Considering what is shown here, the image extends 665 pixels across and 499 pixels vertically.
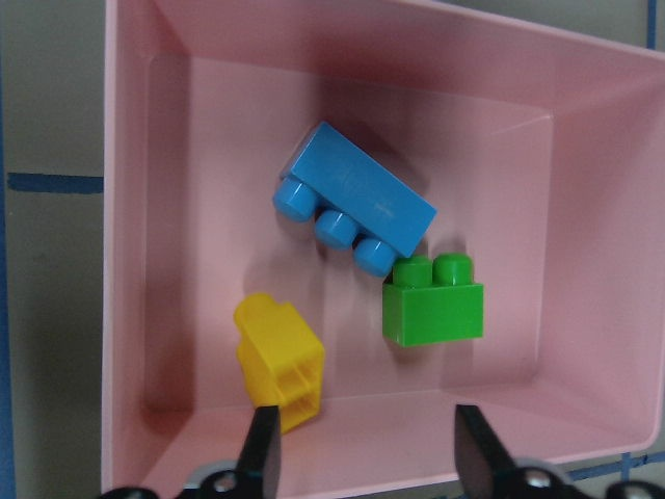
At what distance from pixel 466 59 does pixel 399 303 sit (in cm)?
15.8

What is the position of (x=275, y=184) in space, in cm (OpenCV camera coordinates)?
(-3.9, -4.4, 31.7)

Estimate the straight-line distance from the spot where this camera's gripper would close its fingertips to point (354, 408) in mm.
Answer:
176

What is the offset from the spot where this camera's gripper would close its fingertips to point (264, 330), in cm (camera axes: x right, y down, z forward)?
(-5.5, -1.0, 13.2)

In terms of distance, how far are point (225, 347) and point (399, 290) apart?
4.72 inches

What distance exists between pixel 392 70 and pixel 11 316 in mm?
273

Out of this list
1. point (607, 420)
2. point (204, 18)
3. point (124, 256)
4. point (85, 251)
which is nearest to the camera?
point (124, 256)

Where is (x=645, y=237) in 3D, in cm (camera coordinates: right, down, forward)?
(20.3, -0.9, 31.4)

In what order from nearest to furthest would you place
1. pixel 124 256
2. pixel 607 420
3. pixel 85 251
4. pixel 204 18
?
pixel 124 256
pixel 204 18
pixel 85 251
pixel 607 420

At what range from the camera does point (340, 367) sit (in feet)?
1.121

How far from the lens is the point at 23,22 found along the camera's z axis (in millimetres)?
267

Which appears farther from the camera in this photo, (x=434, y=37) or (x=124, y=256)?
(x=434, y=37)

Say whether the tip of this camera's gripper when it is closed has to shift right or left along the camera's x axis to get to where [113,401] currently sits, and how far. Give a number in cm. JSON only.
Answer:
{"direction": "left", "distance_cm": 10.6}

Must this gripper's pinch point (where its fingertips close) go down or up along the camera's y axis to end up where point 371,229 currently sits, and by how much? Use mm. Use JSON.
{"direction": "up", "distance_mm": 72}

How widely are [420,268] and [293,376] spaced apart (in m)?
0.111

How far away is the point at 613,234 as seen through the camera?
1.104ft

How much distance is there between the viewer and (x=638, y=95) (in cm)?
31.9

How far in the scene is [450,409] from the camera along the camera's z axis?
0.336 metres

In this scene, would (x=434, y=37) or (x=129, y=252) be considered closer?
(x=129, y=252)

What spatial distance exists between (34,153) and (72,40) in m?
0.068

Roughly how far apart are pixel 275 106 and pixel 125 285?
152mm

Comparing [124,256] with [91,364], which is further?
[91,364]

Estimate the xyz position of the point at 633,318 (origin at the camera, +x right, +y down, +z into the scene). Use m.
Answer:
(0.199, 0.045, 0.321)

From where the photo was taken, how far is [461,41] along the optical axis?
0.873ft

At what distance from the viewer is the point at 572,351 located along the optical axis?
367mm

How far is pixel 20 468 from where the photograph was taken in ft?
0.929

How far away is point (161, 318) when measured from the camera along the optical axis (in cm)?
29.9
